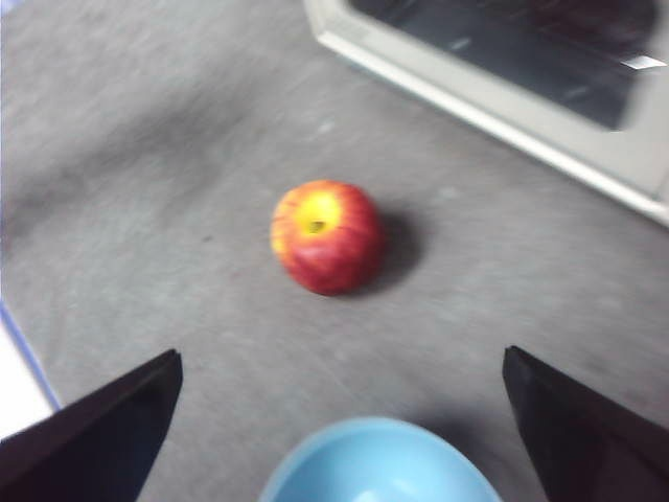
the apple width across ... 0.07 m
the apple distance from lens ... 0.28 m
